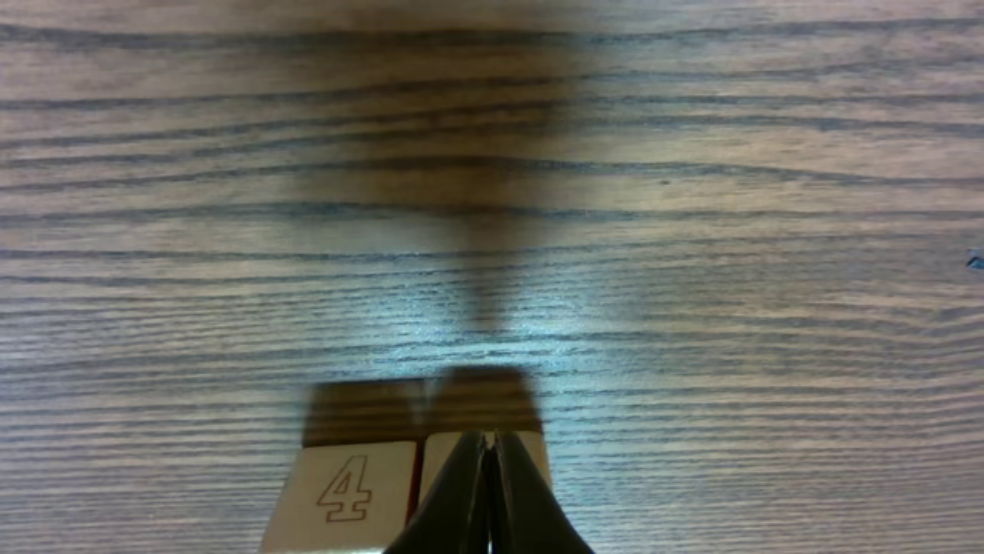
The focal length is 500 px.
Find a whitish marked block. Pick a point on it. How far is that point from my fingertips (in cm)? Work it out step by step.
Where the fingertips would meet: at (486, 458), depth ~ 9.5 cm
Whitish marked block: at (343, 505), depth ~ 10.8 cm
Ahead = object depth - fingertip depth = 10.8 - 9.5 = 1.3 cm
Right of the fingertips ~ -3.1 cm
Down from the fingertips ~ 1.5 cm
Straight-line distance = sqrt(ahead**2 + right**2 + down**2) = sqrt(1.3**2 + (-3.1)**2 + 1.5**2) = 3.7 cm
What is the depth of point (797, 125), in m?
0.09
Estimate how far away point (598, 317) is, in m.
0.11
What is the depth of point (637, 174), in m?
0.10
